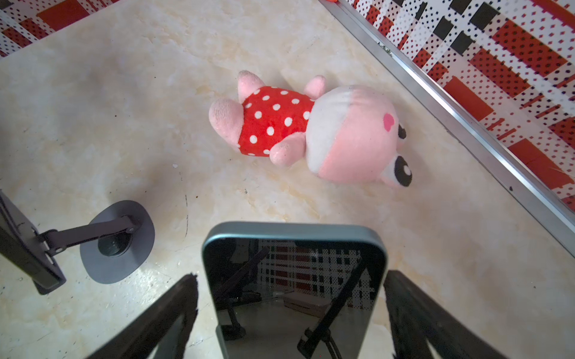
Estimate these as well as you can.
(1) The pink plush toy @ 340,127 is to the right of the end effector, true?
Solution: yep
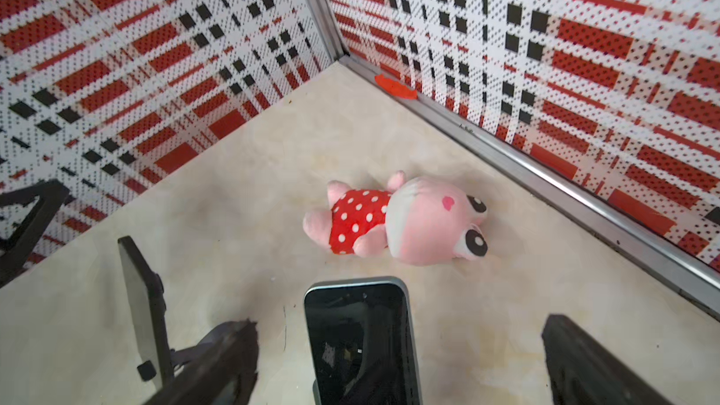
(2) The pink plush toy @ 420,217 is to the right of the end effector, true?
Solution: yep
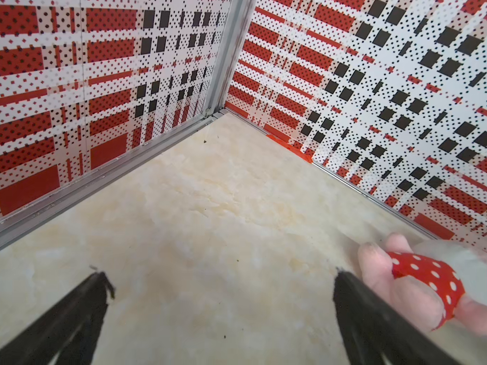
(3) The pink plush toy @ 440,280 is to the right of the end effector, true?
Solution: yep
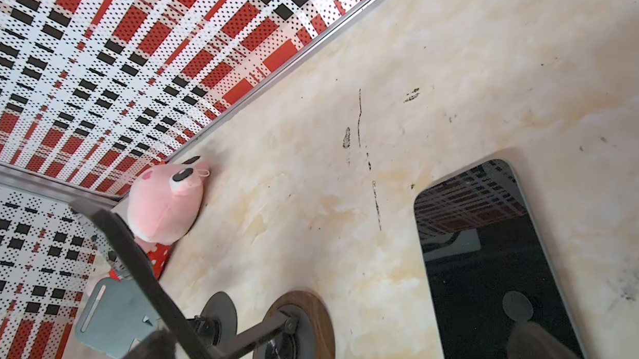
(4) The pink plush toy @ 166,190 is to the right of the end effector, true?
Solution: nope
